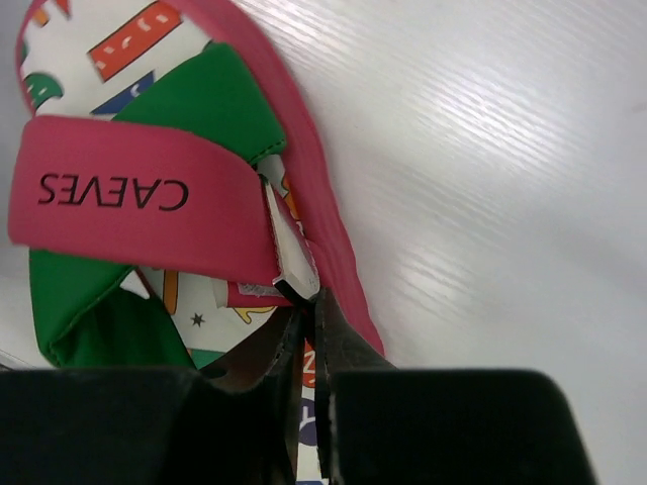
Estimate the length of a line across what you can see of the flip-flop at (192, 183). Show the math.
True size ≈ 11.4 cm
Endpoints: (13, 183), (329, 183)
Size in pixels = 329 − 13 = 316 px
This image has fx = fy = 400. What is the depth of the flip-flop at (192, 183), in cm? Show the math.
Distance from the camera = focal length × true size ÷ size in pixels = 400 × 11.4 ÷ 316 = 14.4 cm
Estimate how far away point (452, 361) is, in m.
0.22
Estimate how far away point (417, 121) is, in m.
0.18
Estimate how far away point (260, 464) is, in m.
0.06
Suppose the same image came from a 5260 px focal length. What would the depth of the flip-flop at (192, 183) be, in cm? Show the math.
Distance from the camera = focal length × true size ÷ size in pixels = 5260 × 11.4 ÷ 316 = 189.8 cm
